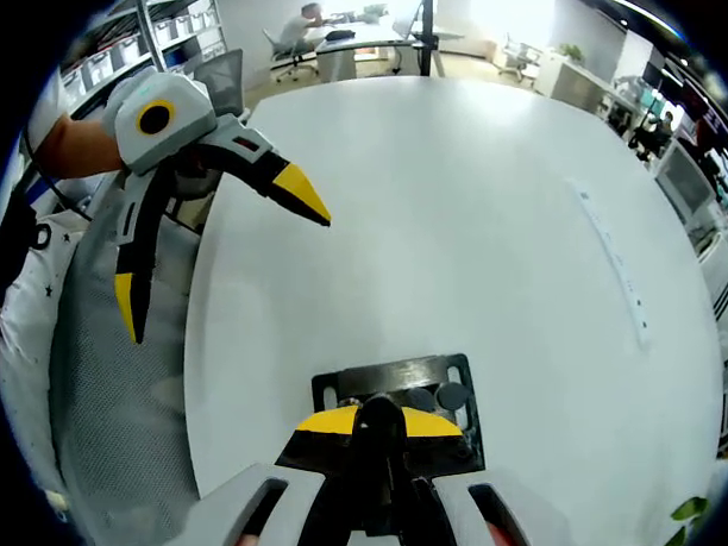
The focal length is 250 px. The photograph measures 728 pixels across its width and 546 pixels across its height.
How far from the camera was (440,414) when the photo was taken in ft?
0.47

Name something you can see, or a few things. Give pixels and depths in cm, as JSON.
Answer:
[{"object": "gripped stopper", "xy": [380, 415], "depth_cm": 10.9}]

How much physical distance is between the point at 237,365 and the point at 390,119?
1.434 ft

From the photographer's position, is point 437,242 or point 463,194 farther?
point 463,194

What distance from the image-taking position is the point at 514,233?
0.26 meters

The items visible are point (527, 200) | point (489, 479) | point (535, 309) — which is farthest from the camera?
point (527, 200)

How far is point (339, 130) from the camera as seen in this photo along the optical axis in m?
0.38

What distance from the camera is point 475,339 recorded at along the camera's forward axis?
211mm

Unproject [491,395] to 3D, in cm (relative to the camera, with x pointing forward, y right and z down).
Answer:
(18.5, 11.4, 10.8)

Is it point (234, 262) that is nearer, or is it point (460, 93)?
point (234, 262)

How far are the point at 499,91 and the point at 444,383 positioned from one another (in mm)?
735

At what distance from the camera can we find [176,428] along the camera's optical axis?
7.48 inches

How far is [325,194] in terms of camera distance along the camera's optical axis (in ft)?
1.00

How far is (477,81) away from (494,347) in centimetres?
71.6

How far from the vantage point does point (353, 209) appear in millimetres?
290

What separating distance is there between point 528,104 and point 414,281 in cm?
64.3

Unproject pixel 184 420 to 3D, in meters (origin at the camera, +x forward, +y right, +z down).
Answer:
(0.203, -0.212, 0.167)

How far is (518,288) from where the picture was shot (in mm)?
230
